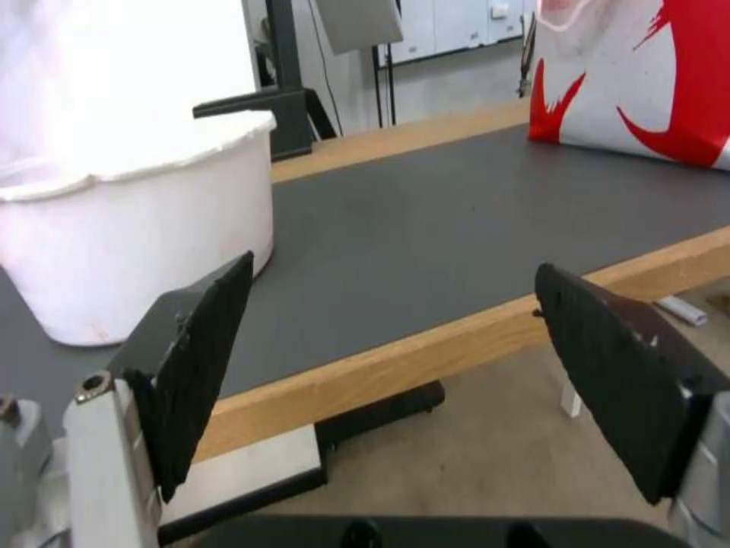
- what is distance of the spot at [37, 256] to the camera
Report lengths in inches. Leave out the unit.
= 8.9
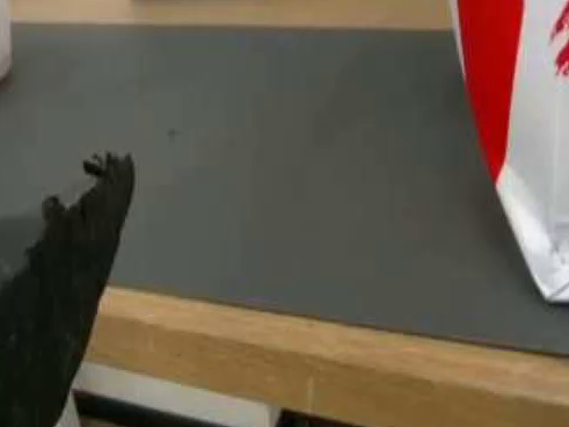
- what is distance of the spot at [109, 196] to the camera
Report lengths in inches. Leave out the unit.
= 4.6
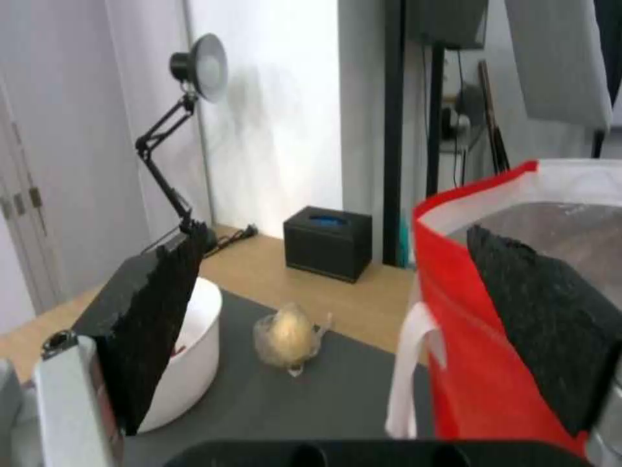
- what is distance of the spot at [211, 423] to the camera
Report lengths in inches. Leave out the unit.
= 18.7
